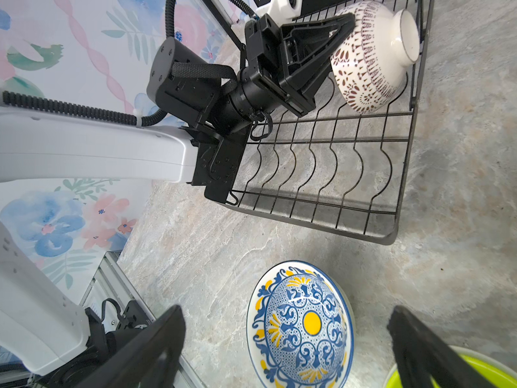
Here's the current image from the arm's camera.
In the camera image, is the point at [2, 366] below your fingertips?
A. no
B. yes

B

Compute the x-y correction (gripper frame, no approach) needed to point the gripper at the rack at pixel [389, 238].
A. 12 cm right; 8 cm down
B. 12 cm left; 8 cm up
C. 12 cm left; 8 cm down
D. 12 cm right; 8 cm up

A

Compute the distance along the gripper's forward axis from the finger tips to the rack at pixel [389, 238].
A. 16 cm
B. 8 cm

A

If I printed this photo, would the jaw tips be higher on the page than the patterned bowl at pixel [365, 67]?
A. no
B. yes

A

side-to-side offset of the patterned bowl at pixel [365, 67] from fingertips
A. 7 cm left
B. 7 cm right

B

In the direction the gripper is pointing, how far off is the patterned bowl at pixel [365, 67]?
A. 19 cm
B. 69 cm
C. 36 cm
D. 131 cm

A

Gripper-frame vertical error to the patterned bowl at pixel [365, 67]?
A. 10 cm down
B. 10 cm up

B

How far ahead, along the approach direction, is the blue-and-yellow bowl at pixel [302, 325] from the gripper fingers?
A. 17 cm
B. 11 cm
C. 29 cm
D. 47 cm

B

